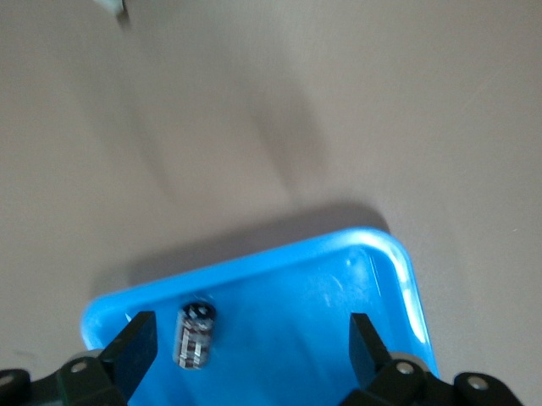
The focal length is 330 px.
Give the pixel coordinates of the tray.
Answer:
[339, 296]

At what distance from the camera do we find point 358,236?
0.718ft

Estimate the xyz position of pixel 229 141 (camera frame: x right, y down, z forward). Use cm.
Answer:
(-3.3, -4.8, 24.4)

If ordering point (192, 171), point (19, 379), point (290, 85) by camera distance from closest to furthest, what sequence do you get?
point (19, 379) < point (290, 85) < point (192, 171)

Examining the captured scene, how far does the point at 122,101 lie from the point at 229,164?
0.092m

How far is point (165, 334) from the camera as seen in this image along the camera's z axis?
0.288 m

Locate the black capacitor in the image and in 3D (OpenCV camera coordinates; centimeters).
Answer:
(194, 335), at (-6.1, 10.0, 25.3)

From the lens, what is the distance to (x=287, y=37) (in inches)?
8.77

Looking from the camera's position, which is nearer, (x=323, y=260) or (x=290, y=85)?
(x=290, y=85)

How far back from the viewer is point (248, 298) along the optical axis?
27.3 centimetres

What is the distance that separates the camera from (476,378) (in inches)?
3.78

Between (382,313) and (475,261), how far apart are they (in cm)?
8.2

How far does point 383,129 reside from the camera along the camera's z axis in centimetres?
23.3

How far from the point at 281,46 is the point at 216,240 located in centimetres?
15.2

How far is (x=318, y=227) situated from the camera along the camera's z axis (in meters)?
0.255

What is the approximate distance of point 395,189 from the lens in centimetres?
24.3

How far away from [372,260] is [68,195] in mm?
249

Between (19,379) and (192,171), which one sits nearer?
(19,379)

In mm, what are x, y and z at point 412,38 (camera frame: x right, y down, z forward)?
(93, -112, 217)
